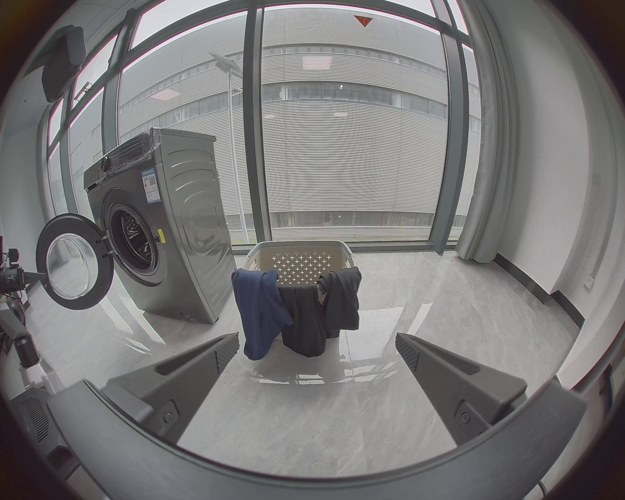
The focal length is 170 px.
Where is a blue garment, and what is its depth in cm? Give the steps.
Position in the image: (263, 313)
Opposite edges: (240, 315), (286, 308)
Size in pixels = sqrt((286 - 240)^2 + (315 - 308)^2) = 47 px
Real size: about 14.5 cm
Depth = focal length * real size / size in pixels = 170 * 14.5 / 47 = 52.4 cm
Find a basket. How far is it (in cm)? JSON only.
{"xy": [300, 263], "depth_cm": 75.6}
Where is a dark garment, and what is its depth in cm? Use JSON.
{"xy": [341, 284], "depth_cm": 46.7}
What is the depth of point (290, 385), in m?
0.50
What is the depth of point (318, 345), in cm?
54.7
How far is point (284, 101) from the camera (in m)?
0.89
